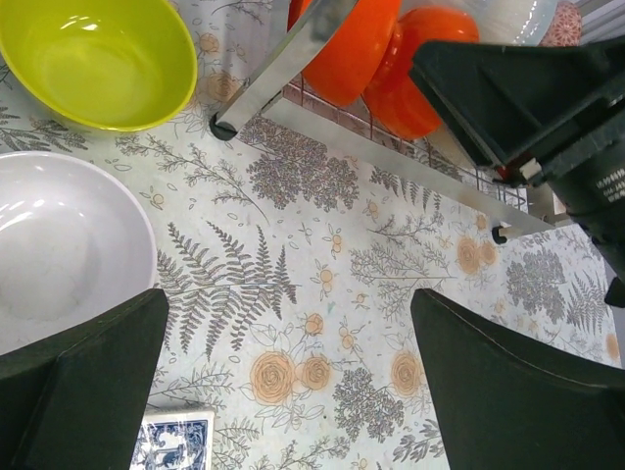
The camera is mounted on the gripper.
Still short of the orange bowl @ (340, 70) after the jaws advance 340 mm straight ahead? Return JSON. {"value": false}
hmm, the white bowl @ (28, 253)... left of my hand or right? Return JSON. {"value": "left"}
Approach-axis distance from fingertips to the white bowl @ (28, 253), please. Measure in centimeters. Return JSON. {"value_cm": 6.8}
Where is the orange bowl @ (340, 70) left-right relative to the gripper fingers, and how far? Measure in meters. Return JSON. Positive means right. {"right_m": 0.033}
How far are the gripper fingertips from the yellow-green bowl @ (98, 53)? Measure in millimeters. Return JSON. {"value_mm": 244}
